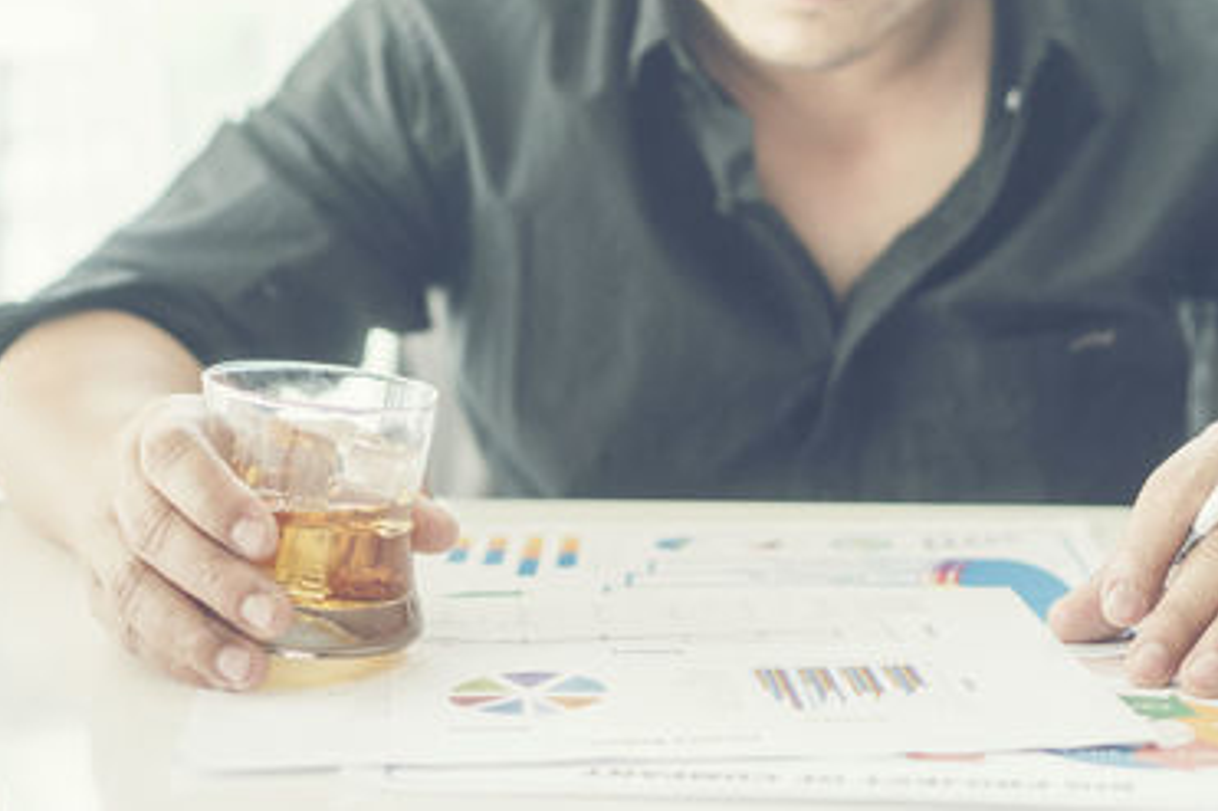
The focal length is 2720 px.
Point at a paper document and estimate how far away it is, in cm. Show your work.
Location: (697, 687)
Endpoints: (198, 720), (1144, 720)
Span in pixels = 1144 - 198 = 946 px
Real span ~ 29.0 cm
Depth = focal length * real span / span in pixels = 2720 * 29.0 / 946 = 83.4 cm
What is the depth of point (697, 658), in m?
0.857
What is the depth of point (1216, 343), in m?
1.234
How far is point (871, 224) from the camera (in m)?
1.179
